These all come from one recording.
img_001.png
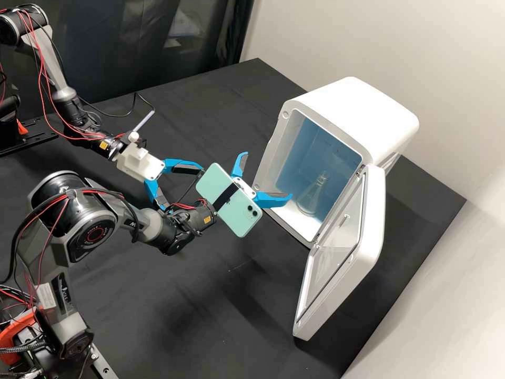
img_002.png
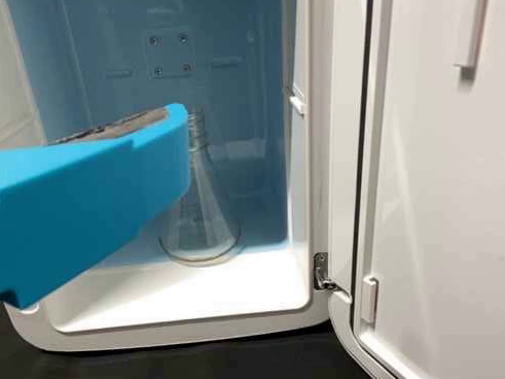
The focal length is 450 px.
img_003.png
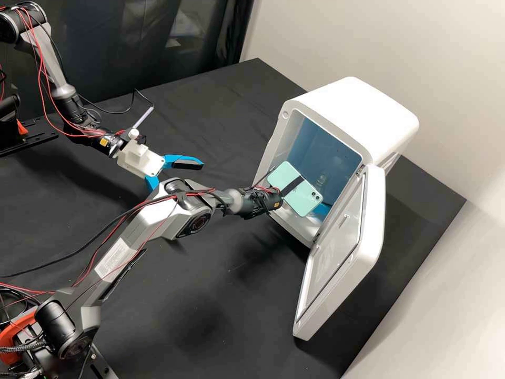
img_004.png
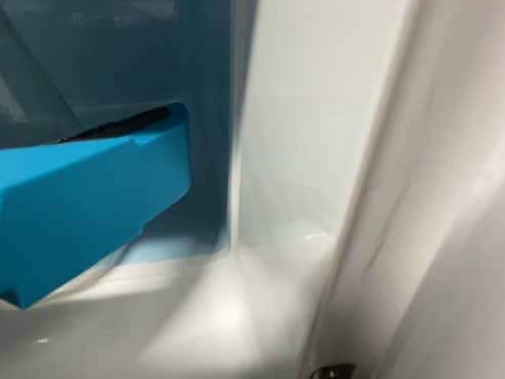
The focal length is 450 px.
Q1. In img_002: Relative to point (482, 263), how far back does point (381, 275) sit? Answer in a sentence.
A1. Point (381, 275) is farther from the camera than point (482, 263) by 0.070m.

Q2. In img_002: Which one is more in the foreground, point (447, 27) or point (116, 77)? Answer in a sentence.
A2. Between point (447, 27) and point (116, 77), the one closer to the camera is point (447, 27).

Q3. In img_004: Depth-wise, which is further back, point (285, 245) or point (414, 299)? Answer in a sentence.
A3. Checking point (285, 245) against point (414, 299), the farther from the camera turns out to be point (285, 245).

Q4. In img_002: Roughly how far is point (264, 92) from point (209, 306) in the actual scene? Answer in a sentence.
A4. Point (209, 306) lies at a distance from point (264, 92) of about 0.241m.

